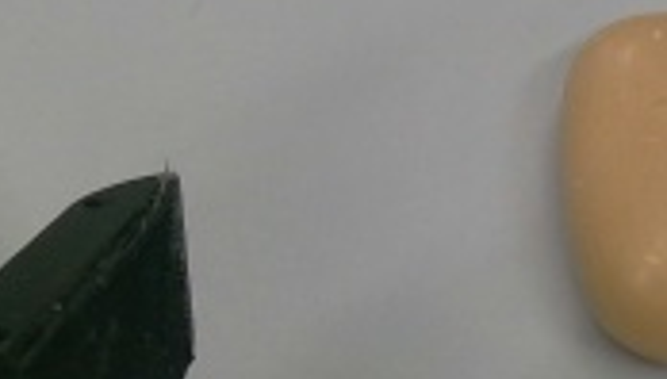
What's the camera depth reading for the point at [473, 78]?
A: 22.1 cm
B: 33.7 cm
A
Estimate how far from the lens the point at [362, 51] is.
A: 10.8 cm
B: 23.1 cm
B
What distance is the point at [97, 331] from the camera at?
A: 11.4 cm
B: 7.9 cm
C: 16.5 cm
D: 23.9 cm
B
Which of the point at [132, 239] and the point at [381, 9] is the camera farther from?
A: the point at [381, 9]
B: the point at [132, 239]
A
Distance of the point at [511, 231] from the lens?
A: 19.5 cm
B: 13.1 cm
A
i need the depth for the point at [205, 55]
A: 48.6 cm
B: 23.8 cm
B
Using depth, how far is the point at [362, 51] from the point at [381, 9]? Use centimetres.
1.7 cm
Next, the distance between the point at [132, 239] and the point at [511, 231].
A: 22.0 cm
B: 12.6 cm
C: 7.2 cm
B
